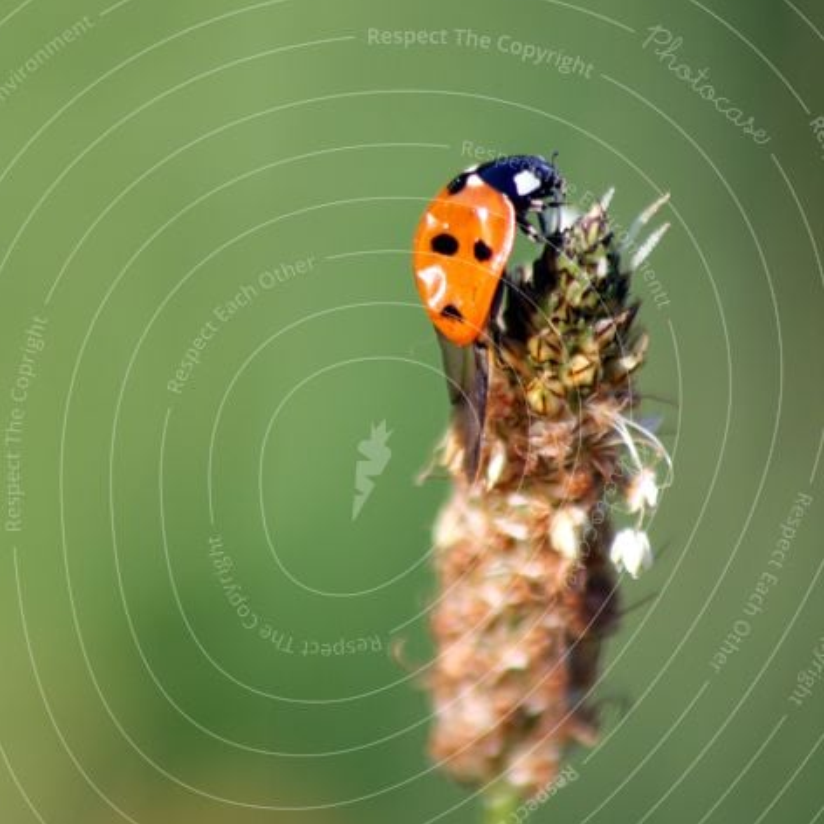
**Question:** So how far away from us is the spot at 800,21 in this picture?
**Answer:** roughly 9 cm

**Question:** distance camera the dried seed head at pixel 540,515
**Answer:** roughly 7 cm

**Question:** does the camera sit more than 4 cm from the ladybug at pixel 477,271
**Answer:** yep

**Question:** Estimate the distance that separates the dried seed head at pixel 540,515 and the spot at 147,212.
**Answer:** roughly 3 cm

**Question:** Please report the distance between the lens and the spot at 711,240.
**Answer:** roughly 9 cm

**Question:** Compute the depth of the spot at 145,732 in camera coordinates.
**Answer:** roughly 8 cm

